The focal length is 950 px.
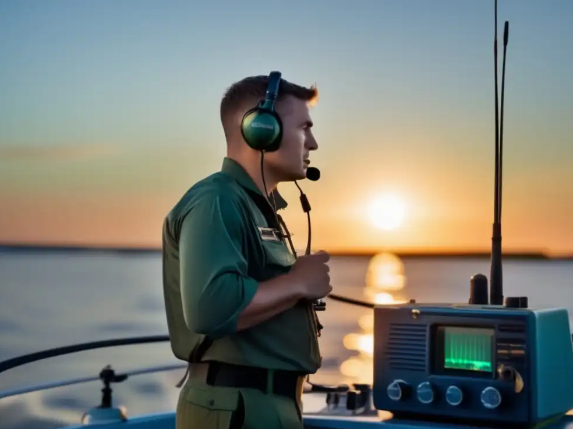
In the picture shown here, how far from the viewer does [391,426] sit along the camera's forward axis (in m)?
2.11

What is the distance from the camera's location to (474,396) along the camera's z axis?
203 cm

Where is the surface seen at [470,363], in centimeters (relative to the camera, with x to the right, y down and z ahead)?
(40, 32, 206)

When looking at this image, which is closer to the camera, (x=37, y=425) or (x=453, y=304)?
(x=453, y=304)

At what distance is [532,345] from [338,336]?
15553 mm

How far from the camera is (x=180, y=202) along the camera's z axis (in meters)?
1.84

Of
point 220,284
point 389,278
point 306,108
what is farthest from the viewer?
point 389,278

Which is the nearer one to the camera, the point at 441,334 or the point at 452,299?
the point at 441,334

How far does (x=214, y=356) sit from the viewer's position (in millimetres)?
1817

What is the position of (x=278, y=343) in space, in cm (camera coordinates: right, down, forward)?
(-2, 25, 183)

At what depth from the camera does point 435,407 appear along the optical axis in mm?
2082

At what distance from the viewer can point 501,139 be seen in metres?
2.38

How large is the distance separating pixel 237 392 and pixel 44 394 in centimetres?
1020

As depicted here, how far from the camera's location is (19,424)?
363 inches

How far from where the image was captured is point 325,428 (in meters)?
2.23

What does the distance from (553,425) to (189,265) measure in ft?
3.05

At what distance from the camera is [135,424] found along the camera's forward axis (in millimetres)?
2661

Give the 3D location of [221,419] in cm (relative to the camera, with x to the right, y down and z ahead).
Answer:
(-12, 39, 178)

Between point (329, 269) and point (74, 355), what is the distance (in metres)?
15.6

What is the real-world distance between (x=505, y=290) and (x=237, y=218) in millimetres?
24615

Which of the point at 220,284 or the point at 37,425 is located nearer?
the point at 220,284

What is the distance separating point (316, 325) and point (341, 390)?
1.96 feet

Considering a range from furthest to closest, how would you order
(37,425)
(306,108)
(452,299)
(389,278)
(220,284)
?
(389,278) → (452,299) → (37,425) → (306,108) → (220,284)
